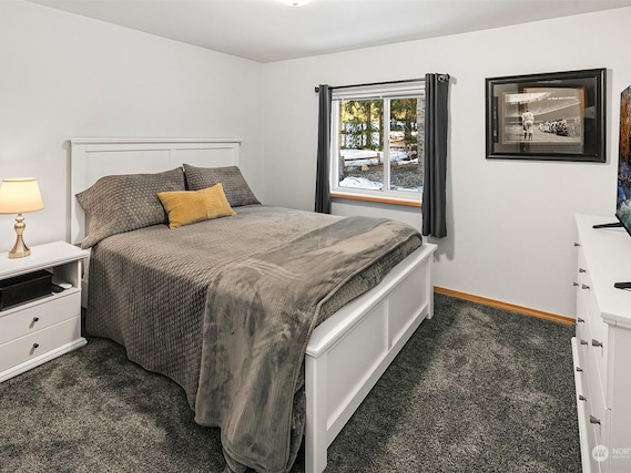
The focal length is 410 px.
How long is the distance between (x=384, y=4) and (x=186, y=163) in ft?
7.12

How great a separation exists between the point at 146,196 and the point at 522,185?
2.91 metres

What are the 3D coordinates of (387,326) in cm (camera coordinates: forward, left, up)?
(234, -41, -51)

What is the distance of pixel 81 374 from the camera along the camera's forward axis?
2.39 m

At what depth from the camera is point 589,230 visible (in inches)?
88.8

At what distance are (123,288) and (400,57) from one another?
2.96 m

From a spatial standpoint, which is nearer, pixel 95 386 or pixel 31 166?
pixel 95 386

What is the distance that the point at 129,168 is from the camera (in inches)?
132

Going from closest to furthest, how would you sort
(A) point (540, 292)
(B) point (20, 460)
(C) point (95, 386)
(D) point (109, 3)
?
(B) point (20, 460) → (C) point (95, 386) → (D) point (109, 3) → (A) point (540, 292)

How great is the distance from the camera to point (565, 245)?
3093 mm

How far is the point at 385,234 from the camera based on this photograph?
2648mm

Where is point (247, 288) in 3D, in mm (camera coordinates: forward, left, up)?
(1837, 303, -233)

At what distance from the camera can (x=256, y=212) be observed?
140 inches

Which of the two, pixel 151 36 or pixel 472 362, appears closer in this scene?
pixel 472 362

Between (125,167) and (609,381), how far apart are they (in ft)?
11.0

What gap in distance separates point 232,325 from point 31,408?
1.20 meters

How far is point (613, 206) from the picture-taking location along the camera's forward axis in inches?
113

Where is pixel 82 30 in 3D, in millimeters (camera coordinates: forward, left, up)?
(2993, 1694, 1501)

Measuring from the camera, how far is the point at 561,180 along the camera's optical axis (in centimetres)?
304

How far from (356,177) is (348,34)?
141 cm

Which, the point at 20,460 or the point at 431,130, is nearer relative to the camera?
the point at 20,460

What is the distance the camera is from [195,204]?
3.18 m

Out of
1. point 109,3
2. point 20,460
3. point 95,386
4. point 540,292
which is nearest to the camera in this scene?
point 20,460
